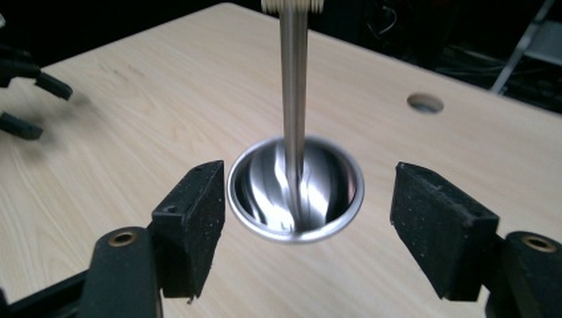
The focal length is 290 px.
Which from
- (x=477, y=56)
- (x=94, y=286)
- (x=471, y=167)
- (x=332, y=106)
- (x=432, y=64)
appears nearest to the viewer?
(x=94, y=286)

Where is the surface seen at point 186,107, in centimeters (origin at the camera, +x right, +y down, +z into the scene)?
(-13.4, -7.4, 41.2)

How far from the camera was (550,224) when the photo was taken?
268 mm

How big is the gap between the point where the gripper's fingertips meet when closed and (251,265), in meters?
0.173

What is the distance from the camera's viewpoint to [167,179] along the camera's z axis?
327 millimetres

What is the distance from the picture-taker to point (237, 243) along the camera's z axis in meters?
0.272

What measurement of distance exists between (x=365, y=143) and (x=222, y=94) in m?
0.220

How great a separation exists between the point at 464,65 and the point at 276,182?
5.180ft

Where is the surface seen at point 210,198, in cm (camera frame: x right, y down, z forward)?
(-2.0, 1.1, 8.3)

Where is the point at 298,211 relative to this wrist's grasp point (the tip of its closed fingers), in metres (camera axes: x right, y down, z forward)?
(0.010, 0.043, 0.175)

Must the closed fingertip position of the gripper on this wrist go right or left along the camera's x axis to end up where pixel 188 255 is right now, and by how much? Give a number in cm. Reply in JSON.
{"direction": "left", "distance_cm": 3.1}

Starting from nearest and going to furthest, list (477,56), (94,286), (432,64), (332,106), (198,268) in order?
(94,286), (198,268), (332,106), (432,64), (477,56)

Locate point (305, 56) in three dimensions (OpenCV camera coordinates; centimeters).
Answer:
(2.0, -8.0, 22.2)

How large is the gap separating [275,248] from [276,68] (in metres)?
0.308

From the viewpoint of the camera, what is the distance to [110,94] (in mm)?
443

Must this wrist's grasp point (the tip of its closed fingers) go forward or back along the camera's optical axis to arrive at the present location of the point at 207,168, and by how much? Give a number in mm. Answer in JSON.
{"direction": "back", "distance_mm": 22}

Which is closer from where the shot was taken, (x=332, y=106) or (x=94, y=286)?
(x=94, y=286)

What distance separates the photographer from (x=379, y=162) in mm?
328

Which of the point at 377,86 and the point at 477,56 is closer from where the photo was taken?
the point at 377,86

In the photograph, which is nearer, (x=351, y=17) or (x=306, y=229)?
(x=306, y=229)

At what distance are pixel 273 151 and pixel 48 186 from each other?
0.262 m

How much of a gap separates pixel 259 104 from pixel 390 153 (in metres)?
0.189

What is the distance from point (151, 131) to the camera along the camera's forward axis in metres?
0.381

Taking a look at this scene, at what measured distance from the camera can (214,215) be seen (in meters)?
0.087

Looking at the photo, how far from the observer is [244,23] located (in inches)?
23.20

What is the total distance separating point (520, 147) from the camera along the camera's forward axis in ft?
1.089

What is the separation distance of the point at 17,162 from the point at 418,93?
1.753 ft
